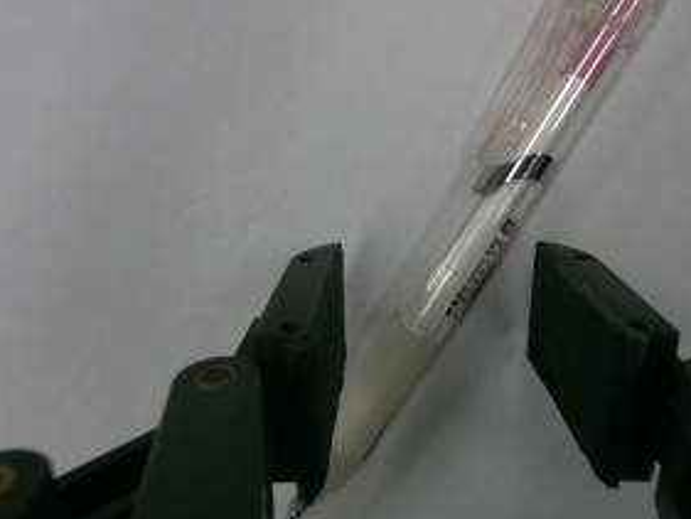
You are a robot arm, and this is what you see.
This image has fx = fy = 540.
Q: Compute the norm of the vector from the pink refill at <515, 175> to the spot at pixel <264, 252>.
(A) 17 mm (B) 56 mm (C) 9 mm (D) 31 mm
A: B
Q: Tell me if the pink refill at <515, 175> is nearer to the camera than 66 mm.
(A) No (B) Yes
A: A
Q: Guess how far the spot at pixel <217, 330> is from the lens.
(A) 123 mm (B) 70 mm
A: A
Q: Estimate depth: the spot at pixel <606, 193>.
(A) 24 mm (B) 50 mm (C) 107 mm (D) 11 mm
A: C
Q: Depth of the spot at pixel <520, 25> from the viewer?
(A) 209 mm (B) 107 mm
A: B
